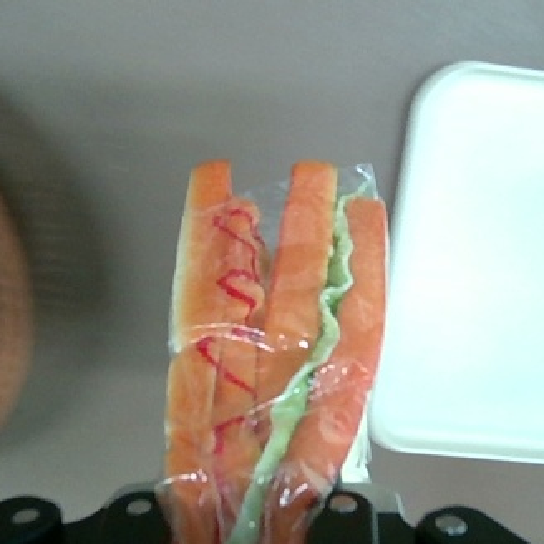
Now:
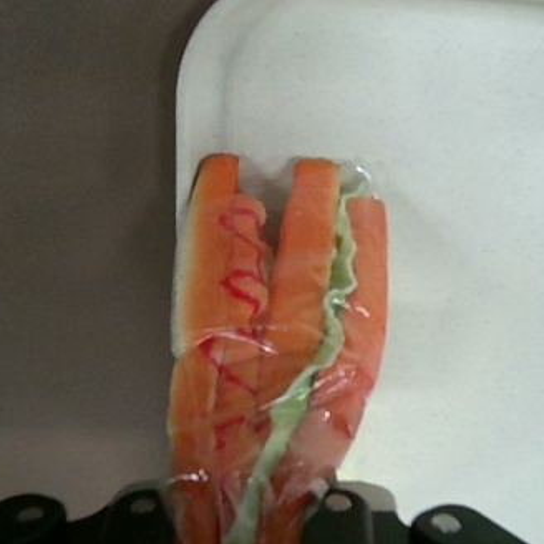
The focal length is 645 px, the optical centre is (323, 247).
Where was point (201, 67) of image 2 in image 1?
[420, 103]
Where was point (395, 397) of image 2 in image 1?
[493, 270]
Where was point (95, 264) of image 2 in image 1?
hidden
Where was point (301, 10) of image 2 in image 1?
[465, 80]
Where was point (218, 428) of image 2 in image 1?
moved
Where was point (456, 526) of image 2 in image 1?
on the gripper
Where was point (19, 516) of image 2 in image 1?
on the gripper
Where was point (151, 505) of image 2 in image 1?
on the gripper
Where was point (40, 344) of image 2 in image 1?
hidden
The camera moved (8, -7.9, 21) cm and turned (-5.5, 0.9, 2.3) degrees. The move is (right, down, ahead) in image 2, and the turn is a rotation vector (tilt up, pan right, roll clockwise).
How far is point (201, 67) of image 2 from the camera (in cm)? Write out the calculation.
In image 1: (420, 103)
Lens distortion: small
Corrected for the turn = (420, 103) rotated by (5.5, -0.9, -2.3) degrees = (405, 33)
Shift in x = 405 − 201 = 204 px
Pixels from centre = 405 − 323 = 82 px
Depth = (focal length × move right − pixels from centre × move ahead) ÷ shift = (645 × 8 − 82 × 21) ÷ 204 = (5160 − 1722) ÷ 204 = 3438 ÷ 204 = 16.9 cm
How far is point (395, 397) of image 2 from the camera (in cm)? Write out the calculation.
In image 1: (493, 270)
Lens distortion: small
Corrected for the turn = (493, 270) rotated by (5.5, -0.9, -2.3) degrees = (482, 201)
Shift in y = 201 − 397 = -196 px
Pixels from centre = 201 − 247 = -46 px
Depth = (focal length × move down − pixels from centre × move ahead) ÷ shift = (645 × (-7.9) − (-46) × 21) ÷ (-196) = (-5095.5 − (-966)) ÷ (-196) = -4129.5 ÷ (-196) = 21.1 cm
